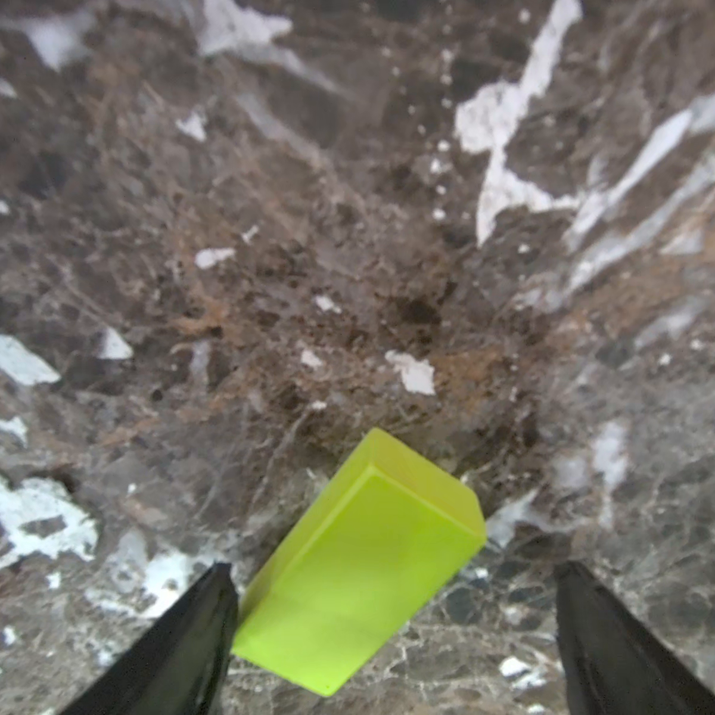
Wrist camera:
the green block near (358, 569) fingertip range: 1.7 centimetres
